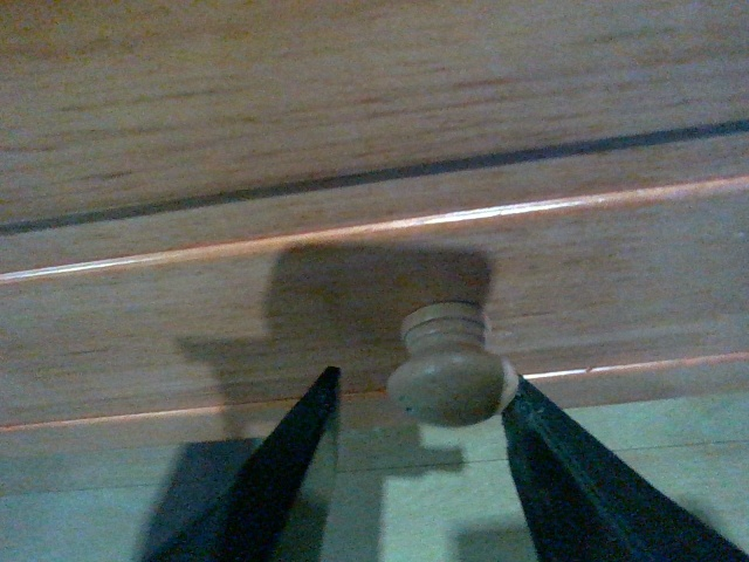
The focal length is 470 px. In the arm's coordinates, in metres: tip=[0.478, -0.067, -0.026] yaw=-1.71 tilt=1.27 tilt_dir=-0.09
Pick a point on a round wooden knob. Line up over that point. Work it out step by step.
Round wooden knob: pixel (451, 375)
Spot straight below the gripper: (415, 386)
Error right in the picture: about 0.007 m
Error up in the picture: about -0.010 m, after correcting for the viewing angle (in raw pixels, the point is above the landing spot)
Picture right, in the arm's axes = (cos(yaw), sin(yaw)) = (cos(-1.71), sin(-1.71)) = (-0.139, -0.990)
Picture up, in the arm's axes = (-sin(yaw), cos(yaw)) = (0.990, -0.139)
Move = error right * picture right + error up * picture up = 0.007 * (-0.139, -0.990) + (-0.010) * (0.990, -0.139) = (-0.011, -0.006) m
Target = tip + move = (0.478, -0.067) + (-0.011, -0.006) = (0.467, -0.073) m
Length of the move = sqrt((-0.011)^2 + (-0.006)^2) = 0.013 m
Lined up before the move (within 0.02 m)? 0.013 < 0.02, so yes
